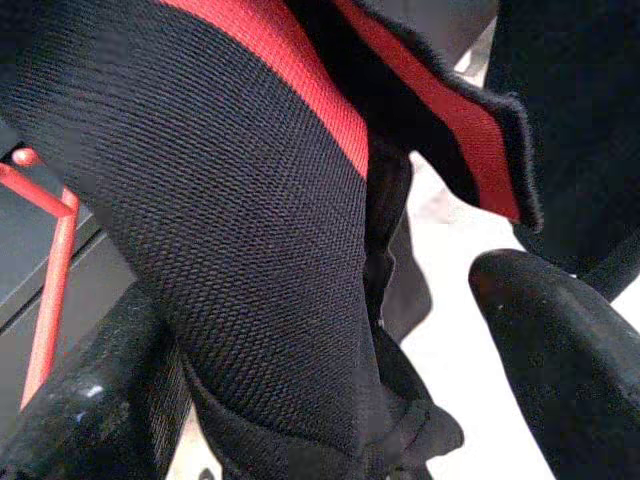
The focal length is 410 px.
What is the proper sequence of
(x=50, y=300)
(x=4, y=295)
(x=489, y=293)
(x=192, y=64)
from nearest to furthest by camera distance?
(x=192, y=64) < (x=489, y=293) < (x=50, y=300) < (x=4, y=295)

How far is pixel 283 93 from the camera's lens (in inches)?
2.39

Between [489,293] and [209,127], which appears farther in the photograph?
[489,293]

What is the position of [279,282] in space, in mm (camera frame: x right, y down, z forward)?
(-6, 6, 60)

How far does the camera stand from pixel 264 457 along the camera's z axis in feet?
0.199

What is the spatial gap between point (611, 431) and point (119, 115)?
8.2 centimetres

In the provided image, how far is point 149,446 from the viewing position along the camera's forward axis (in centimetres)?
6.5

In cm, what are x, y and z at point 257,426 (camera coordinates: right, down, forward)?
(-1.0, 2.8, 6.1)

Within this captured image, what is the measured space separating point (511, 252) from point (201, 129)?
0.245ft

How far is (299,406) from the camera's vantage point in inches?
2.53

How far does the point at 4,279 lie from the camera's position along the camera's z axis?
0.361 metres

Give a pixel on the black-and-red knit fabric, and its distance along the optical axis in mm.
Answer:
(250, 220), 57 mm

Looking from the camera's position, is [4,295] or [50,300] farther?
[4,295]

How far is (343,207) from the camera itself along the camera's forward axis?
66 millimetres

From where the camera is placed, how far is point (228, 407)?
0.198 ft

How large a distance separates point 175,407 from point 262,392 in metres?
0.023

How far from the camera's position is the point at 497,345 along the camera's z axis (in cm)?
8.9

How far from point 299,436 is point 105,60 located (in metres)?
0.061
